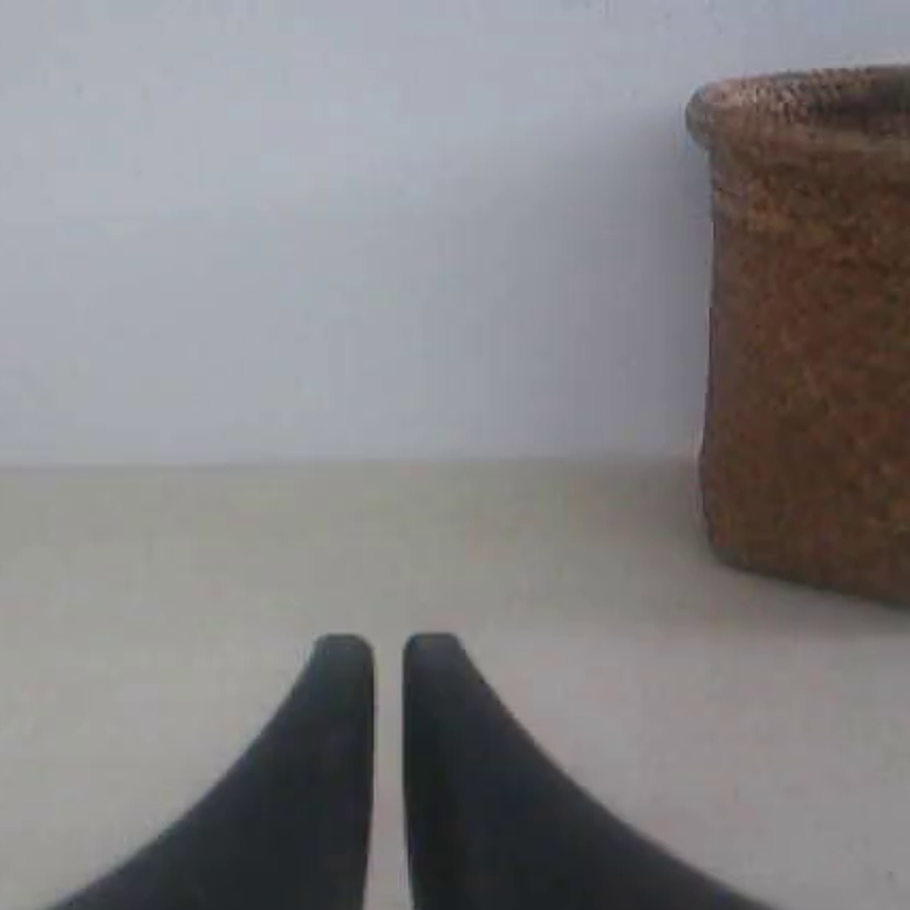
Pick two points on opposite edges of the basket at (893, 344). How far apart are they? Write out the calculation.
Physical size ≈ 30.4 cm
Edge pixels: (883, 67), (883, 601)
Apparent size = 601 − 67 = 534 px
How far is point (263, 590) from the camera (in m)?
0.558
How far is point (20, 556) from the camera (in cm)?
59.5
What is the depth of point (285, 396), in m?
0.682
